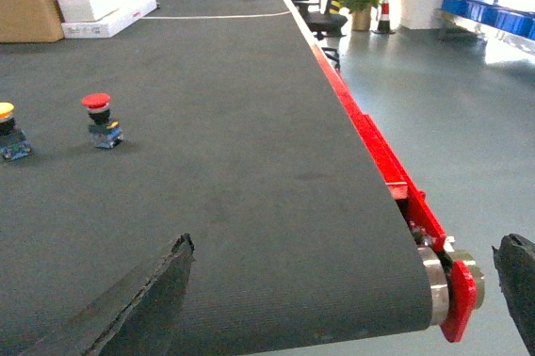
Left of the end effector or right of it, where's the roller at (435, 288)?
right
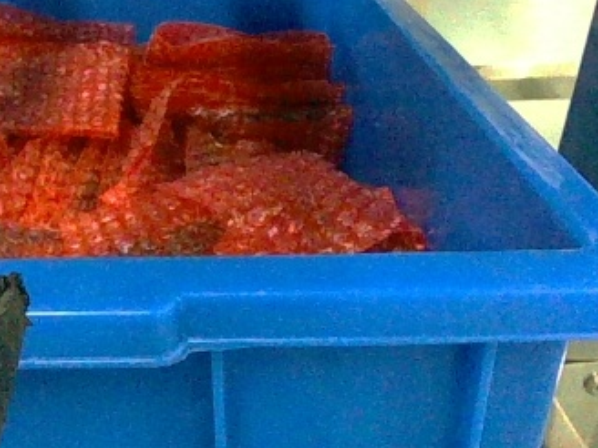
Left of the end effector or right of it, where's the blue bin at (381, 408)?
right
